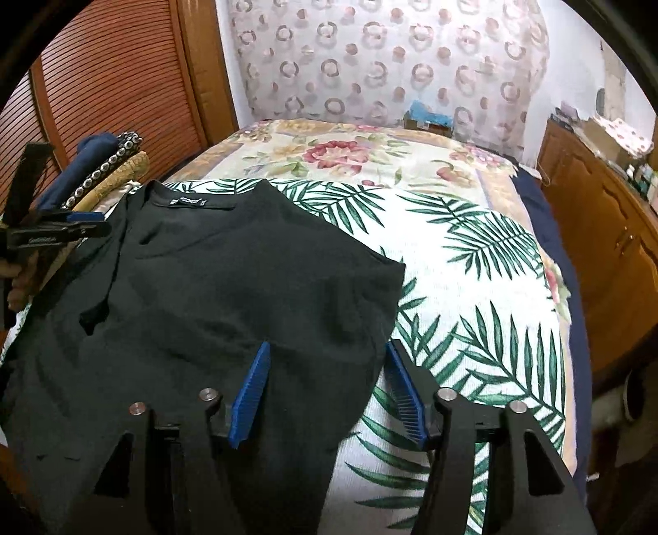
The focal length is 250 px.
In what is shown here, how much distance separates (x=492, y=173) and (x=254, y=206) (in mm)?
957

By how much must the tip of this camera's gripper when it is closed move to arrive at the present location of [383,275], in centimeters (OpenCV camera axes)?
(3.1, -4.0, 1.5)

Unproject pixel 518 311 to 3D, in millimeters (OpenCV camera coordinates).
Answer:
(120, 18, 129)

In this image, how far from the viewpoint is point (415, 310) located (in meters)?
0.138

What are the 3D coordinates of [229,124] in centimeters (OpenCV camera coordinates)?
(-80.5, -129.7, 171.8)

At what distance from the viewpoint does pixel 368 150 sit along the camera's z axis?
87.0cm

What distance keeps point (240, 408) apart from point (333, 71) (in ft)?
6.520

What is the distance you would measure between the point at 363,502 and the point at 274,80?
2.212m

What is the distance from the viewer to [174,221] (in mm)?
205

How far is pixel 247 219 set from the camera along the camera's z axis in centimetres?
18.9

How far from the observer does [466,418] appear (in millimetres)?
62

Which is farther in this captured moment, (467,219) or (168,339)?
(467,219)

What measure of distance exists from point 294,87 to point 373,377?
2.081m

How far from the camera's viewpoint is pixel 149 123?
717mm

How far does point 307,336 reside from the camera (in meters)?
0.124

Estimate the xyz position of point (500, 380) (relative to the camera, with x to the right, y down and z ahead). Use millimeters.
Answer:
(92, 52, 107)

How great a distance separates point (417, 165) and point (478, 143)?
109.9cm

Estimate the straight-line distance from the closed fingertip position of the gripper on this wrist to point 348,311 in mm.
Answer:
24

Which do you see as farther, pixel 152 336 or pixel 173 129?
pixel 173 129

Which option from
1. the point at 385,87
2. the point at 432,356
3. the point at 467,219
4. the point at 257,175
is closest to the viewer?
the point at 432,356

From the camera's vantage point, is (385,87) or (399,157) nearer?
(399,157)

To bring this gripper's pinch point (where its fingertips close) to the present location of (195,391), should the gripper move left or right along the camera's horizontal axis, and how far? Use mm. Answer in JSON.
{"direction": "left", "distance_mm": 68}

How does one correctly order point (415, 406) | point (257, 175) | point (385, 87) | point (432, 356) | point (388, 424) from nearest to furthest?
point (415, 406), point (388, 424), point (432, 356), point (257, 175), point (385, 87)

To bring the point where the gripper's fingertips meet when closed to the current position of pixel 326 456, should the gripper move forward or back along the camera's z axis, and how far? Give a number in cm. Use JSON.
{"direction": "back", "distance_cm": 3.8}

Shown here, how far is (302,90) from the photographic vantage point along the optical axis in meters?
1.526

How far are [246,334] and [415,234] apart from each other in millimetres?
132

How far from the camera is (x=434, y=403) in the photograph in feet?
0.239
